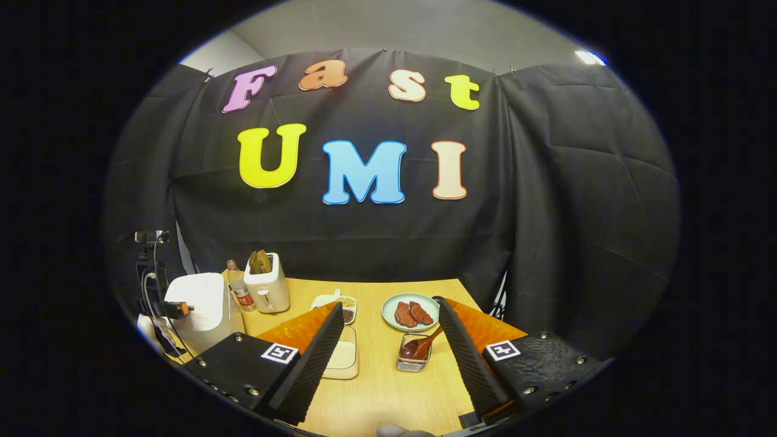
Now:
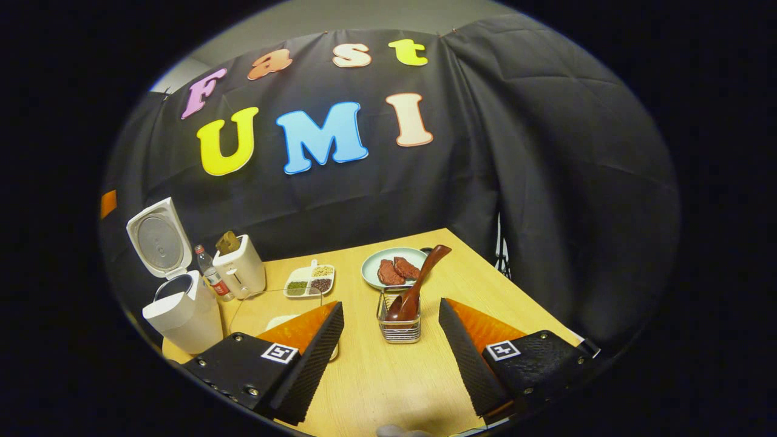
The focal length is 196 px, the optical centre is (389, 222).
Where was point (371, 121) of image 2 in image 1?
[414, 165]
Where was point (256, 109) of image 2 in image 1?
[304, 127]
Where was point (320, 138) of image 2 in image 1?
[362, 175]
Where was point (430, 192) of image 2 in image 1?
[451, 242]
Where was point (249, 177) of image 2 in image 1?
[285, 195]
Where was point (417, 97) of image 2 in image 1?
[462, 147]
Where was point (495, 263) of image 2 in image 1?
[491, 311]
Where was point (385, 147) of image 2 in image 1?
[421, 195]
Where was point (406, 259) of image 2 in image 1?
[420, 305]
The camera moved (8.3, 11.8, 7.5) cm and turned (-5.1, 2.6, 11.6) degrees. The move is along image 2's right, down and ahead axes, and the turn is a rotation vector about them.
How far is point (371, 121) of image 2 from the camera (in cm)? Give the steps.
In image 1: (414, 165)
Lens distortion: too large to triangulate
Depth by eye ≈ 69.8 cm
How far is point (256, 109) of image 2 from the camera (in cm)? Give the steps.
In image 1: (304, 127)
Lens distortion: too large to triangulate
Depth by eye ≈ 53.2 cm
